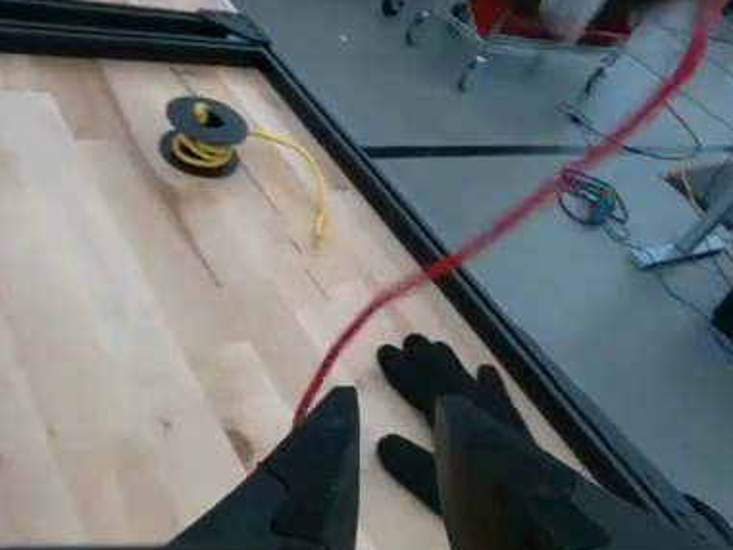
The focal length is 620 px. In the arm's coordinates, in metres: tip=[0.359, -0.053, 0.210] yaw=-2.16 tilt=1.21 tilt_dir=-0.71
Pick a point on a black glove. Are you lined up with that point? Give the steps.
Black glove: pixel (422, 366)
Where the gripper would land if it went straight down: below the image
Error right in the image ≈ 0.107 m
Error up in the image ≈ 0.217 m
Image right, in the arm's axes = (cos(yaw), sin(yaw)) = (cos(-2.16), sin(-2.16)) = (-0.556, -0.831)
Image up, in the arm's axes = (-sin(yaw), cos(yaw)) = (0.831, -0.556)
Move = error right × image right + error up × image up = 0.107 × (-0.556, -0.831) + 0.217 × (0.831, -0.556) = (0.121, -0.210) m
Target = tip + move = (0.359, -0.053) + (0.121, -0.210) = (0.480, -0.263) m
Length of the move = √(0.121² + (-0.210)²) = 0.242 m
Lined up (within 0.02 m)? 0.242 ≥ 0.02, so no
